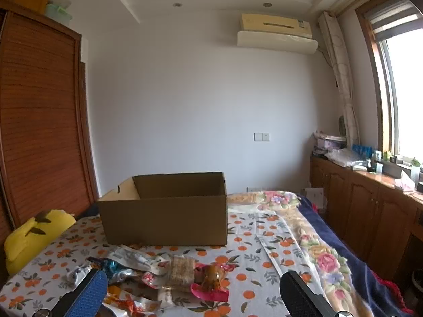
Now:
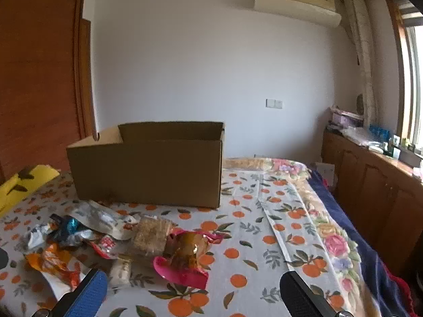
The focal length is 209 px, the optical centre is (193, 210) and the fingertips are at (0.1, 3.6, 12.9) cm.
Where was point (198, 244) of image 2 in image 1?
[219, 273]
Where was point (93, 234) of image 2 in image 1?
[134, 271]
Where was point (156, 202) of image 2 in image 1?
[177, 244]
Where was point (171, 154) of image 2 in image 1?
[188, 207]
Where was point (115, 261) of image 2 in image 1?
[159, 290]
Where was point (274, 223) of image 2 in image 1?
[269, 252]
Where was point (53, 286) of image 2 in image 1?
[116, 313]
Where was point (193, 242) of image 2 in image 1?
[215, 271]
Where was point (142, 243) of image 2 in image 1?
[178, 276]
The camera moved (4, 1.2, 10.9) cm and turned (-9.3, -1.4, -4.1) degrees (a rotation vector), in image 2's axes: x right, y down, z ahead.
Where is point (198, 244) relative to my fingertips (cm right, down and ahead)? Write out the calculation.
In image 1: (219, 273)
Lens distortion: small
Without the rotation = (219, 273) rotated by (9.3, 1.4, 4.1) degrees = (220, 239)
Disparity in x = 220 - 198 = 22 px
Pixels from centre = 220 - 193 = 27 px
Depth = (focal length · move right - pixels from centre · move ahead) / disparity = (209 · 4 - 27 · 10.9) / 22 = (836 - 294.3) / 22 = 541.7 / 22 = 24.6 cm
Right of the camera = (x - centre x) · depth / focal length = (198 - 193) · 24.6 / 209 = 0.6 cm
Down from the camera = (y - centre y) · depth / focal length = (244 - 210) · 24.6 / 209 = 4.0 cm
Offset = (right, down, depth) - fingertips = (0.6, 4.0, 24.6) - (0.1, 3.6, 12.9) = (0.5, 0.4, 11.7) cm
If I closed now, would that point be between the fingertips? no
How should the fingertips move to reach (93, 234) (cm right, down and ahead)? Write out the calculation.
In image 1: (134, 271)
Lens distortion: too large to triangulate
Depth ≈ 29.2 cm
Right of the camera ≈ -15.3 cm
Down from the camera ≈ 3.6 cm
Offset = (right, down, depth) - fingertips = (-15.3, 3.6, 29.2) - (0.1, 3.6, 12.9) = (-15.4, 0.0, 16.3) cm
If I closed now, would that point be between the fingertips? no
